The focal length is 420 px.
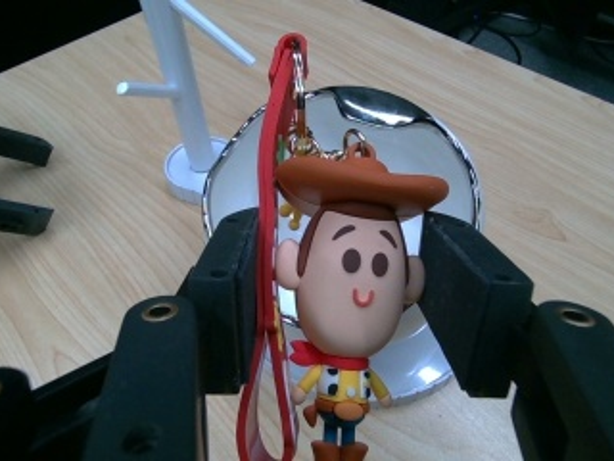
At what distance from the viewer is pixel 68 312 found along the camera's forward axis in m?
0.262

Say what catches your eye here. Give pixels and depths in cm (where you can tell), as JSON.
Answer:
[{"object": "red strap", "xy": [267, 173]}, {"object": "cowboy figure keychain", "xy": [354, 289], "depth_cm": 7.7}]

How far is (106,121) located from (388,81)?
262 mm

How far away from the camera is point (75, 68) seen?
420 millimetres

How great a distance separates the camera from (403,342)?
0.764 ft

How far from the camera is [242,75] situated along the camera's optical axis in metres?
0.408

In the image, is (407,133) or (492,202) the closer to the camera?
(407,133)

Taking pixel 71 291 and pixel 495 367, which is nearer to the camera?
pixel 495 367

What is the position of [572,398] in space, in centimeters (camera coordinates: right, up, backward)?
(3.4, -2.1, -5.3)

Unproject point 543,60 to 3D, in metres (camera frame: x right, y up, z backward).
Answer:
(0.876, 0.628, -1.528)

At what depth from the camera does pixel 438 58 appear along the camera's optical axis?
0.418 m

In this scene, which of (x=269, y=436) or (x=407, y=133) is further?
(x=269, y=436)

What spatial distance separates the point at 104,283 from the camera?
274mm

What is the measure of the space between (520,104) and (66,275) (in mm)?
395

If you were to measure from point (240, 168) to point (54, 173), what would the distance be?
0.199 meters

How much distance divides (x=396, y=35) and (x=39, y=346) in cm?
42.6

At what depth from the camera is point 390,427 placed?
220 millimetres

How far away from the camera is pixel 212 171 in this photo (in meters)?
0.207
